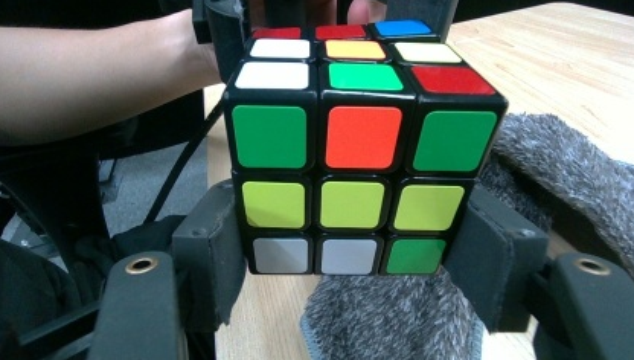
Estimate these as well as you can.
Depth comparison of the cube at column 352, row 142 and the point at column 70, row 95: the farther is the point at column 70, row 95.
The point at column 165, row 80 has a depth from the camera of 27 cm.
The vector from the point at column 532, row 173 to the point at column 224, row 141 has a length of 27 cm.
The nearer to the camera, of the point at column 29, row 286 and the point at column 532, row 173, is the point at column 532, row 173.
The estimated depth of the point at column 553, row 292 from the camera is 6 cm.
